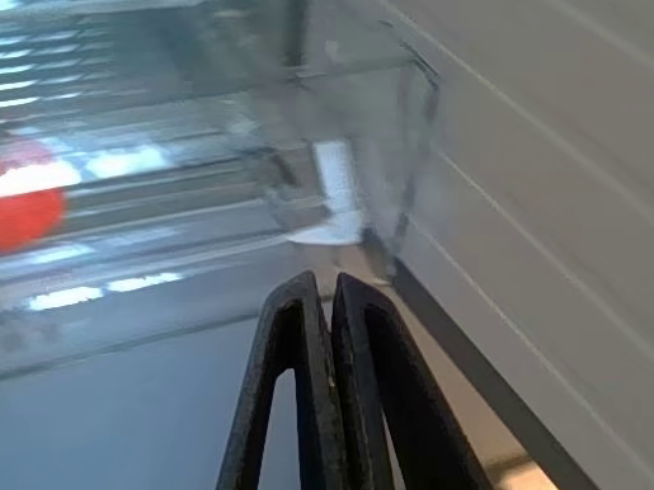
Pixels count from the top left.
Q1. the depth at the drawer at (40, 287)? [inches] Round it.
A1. around 17 in

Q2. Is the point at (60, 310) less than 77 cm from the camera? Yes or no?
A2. yes

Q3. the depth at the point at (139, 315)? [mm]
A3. around 466 mm

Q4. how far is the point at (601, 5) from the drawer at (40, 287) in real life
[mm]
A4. around 304 mm

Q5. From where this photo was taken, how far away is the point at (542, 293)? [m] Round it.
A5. around 0.42 m

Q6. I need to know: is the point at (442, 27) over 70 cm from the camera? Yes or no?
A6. no

